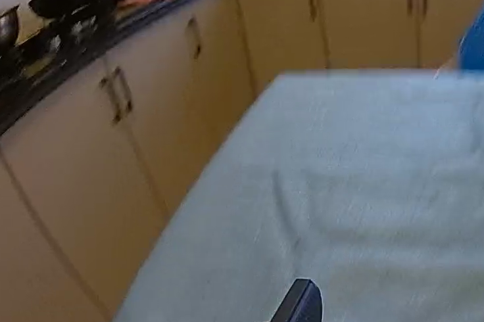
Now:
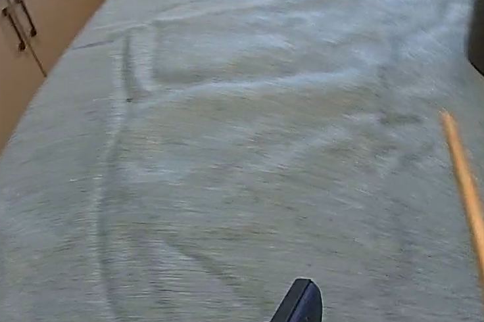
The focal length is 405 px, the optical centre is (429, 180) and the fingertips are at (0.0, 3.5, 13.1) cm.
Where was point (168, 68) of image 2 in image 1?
[326, 221]
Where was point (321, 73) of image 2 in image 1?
[468, 251]
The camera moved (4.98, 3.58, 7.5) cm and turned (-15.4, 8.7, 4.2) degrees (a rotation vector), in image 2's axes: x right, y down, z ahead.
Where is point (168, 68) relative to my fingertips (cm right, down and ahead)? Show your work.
Match in image 1: (326, 221)
Lens distortion: too large to triangulate
Estimated depth ≈ 23.3 cm
Right of the camera ≈ -18.4 cm
Down from the camera ≈ -7.9 cm
Offset = (right, down, depth) - fingertips = (-18.4, -7.9, 23.3) - (0.0, 3.5, 13.1) = (-18.4, -11.4, 10.2) cm
If I closed now, would that point be between the fingertips? no
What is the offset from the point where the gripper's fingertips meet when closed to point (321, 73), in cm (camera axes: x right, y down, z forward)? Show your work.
Match in image 1: (468, 251)
Lens distortion: too large to triangulate
Estimated depth ≈ 23.2 cm
Right of the camera ≈ -6.5 cm
Down from the camera ≈ -6.5 cm
Offset = (right, down, depth) - fingertips = (-6.5, -6.5, 23.2) - (0.0, 3.5, 13.1) = (-6.5, -10.0, 10.1) cm
If I closed now, would that point be between the fingertips? no
